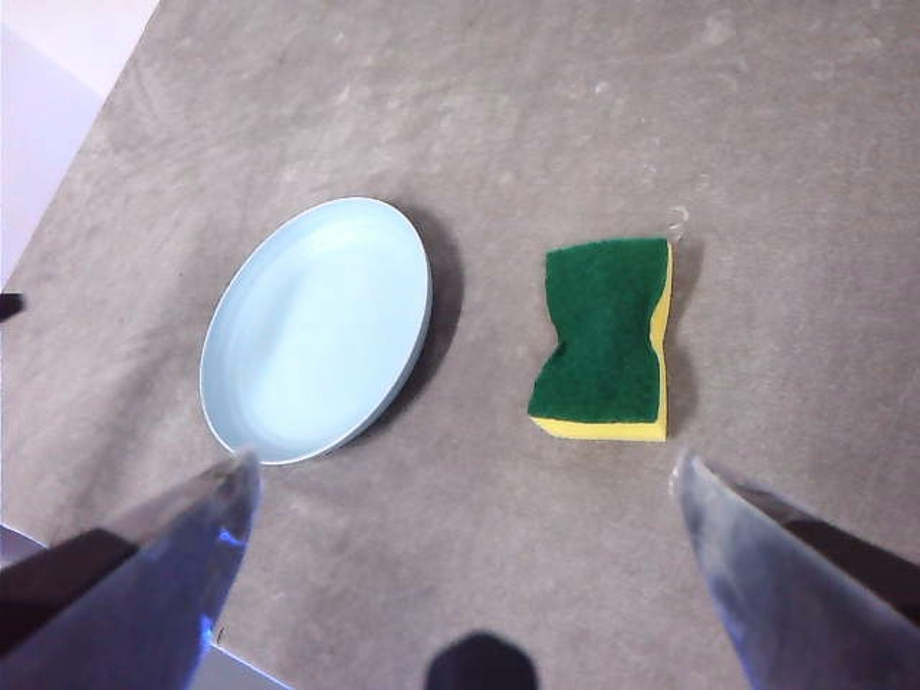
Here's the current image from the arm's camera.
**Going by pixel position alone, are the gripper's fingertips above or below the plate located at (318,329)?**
Below

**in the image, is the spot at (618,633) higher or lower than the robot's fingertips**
Lower

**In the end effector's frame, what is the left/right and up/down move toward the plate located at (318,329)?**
11.1 cm left / 8.9 cm down

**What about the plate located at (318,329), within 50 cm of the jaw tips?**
Yes

